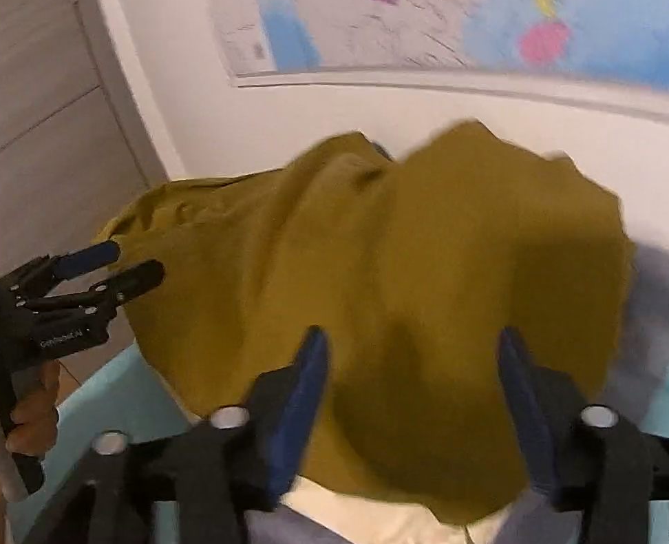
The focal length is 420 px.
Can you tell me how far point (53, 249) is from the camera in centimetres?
118.9

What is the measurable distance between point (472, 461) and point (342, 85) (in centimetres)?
38.4

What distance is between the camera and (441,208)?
0.215 meters

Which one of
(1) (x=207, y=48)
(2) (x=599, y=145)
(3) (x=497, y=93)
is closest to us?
(2) (x=599, y=145)

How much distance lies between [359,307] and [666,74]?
211 millimetres

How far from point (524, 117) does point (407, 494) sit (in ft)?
0.823

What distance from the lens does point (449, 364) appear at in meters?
0.165

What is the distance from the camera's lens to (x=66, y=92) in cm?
104.3

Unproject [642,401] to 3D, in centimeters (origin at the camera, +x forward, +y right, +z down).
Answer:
(20.2, 18.4, 8.6)

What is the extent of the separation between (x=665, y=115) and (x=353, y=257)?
0.650ft

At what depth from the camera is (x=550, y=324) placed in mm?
167

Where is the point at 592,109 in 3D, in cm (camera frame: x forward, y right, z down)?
(21.5, 15.8, -10.0)

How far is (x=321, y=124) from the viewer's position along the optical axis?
0.489 meters

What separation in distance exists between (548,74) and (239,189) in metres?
0.314

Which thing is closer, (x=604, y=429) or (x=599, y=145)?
(x=604, y=429)

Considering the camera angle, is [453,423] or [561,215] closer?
[453,423]

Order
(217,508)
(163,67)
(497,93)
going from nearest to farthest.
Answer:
(217,508)
(497,93)
(163,67)

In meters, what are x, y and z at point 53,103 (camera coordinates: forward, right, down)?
(1.031, -0.899, -0.480)

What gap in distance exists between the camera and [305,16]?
393 mm

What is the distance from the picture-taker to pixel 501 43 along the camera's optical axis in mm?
242

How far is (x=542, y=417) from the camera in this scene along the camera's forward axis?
2.98 inches

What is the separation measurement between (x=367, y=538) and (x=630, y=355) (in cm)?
20.5

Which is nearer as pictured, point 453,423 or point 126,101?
point 453,423
